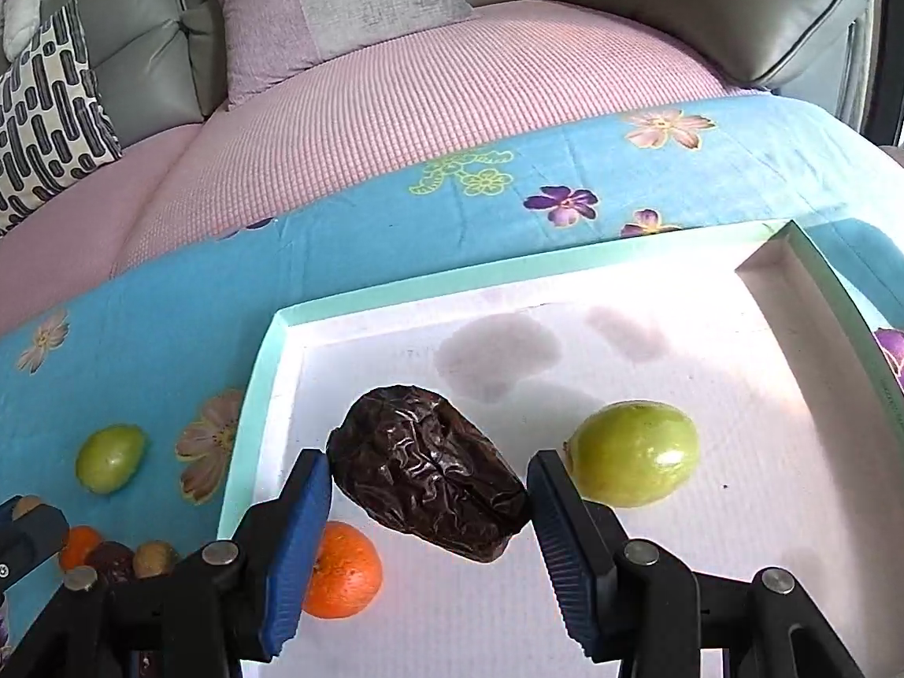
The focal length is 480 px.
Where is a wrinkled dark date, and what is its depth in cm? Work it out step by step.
Location: (411, 462)
Edges: (351, 407), (505, 544)
Span in pixels = √((505 − 351)² + (544 − 407)²) = 206 px
Real span ≈ 5.3 cm
Depth = focal length × real span ÷ span in pixels = 480 × 5.3 ÷ 206 = 12.3 cm
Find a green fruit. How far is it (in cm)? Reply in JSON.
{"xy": [630, 455], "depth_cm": 14.9}
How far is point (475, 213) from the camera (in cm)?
31.1
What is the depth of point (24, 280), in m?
0.524
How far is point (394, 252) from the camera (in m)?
0.307
